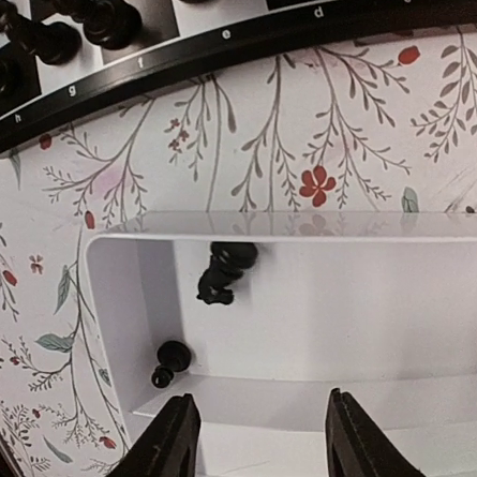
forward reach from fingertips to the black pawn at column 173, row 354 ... 0.053 metres
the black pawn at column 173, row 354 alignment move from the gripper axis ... left: 0.038 metres, down: 0.032 metres
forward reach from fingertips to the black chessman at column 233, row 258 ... 0.054 metres
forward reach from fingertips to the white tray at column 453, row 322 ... 0.047 metres
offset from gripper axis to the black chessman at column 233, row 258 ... left: 0.009 metres, up: 0.018 metres
